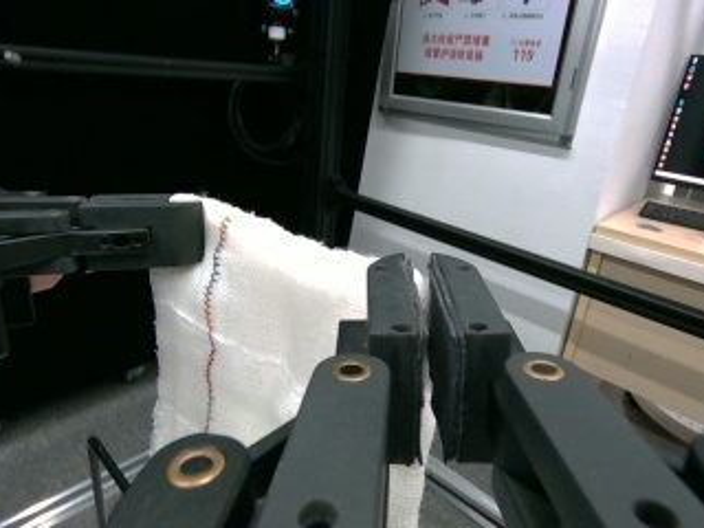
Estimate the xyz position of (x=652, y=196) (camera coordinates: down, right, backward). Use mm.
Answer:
(-206, 920, -1412)

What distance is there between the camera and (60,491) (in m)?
1.25

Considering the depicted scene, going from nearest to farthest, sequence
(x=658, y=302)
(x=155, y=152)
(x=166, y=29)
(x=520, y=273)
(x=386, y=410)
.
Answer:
1. (x=386, y=410)
2. (x=658, y=302)
3. (x=166, y=29)
4. (x=155, y=152)
5. (x=520, y=273)

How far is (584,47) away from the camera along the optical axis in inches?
41.95

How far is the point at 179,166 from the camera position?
128.3 centimetres

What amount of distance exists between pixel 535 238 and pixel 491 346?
128.4 cm

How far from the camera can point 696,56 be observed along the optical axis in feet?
4.16

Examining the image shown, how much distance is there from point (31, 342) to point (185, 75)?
0.83 m

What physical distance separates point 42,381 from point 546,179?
4.900 feet

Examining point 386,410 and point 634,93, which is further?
point 634,93

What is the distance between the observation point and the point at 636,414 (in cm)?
162.2

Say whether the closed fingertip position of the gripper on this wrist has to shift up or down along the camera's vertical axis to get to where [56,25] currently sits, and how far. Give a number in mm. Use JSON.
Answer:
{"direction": "up", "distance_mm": 479}

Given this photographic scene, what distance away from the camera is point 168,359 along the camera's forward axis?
0.20 meters

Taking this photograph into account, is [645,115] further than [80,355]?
No

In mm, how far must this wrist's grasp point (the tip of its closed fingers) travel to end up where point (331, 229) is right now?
1353

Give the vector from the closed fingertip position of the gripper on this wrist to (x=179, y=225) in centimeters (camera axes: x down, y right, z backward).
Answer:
(-2.0, -7.6, -6.3)

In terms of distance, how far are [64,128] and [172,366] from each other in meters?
1.09

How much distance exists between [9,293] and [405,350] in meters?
0.17

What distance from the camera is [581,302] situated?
1.27m

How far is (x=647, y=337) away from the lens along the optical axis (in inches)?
45.97

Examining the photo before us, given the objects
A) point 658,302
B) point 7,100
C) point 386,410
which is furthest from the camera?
point 7,100

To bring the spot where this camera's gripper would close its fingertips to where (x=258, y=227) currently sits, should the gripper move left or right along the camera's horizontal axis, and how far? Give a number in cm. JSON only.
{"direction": "left", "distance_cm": 4.9}

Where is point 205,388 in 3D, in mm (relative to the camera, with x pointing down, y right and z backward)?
(50, -59, -195)

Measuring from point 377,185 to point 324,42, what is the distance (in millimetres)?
514

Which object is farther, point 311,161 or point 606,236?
point 311,161

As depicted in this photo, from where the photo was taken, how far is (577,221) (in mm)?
1180

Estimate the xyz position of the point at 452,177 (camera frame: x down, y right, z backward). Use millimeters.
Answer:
(-257, 298, -1404)
